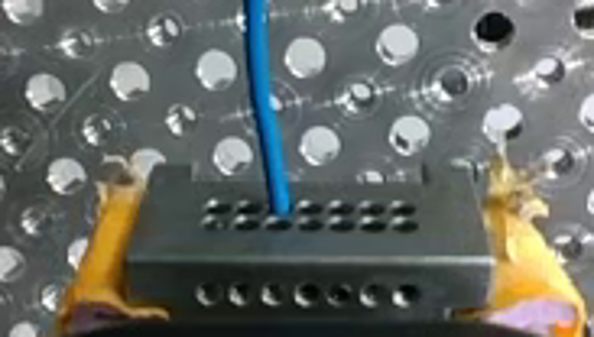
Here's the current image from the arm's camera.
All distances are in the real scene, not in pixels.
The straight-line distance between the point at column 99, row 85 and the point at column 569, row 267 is 113 mm.
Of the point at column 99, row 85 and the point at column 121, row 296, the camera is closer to the point at column 121, row 296.
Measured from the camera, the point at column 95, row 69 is 218 mm away.
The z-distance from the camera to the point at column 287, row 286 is 115 mm.
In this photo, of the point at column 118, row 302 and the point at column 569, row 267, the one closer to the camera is the point at column 118, row 302.
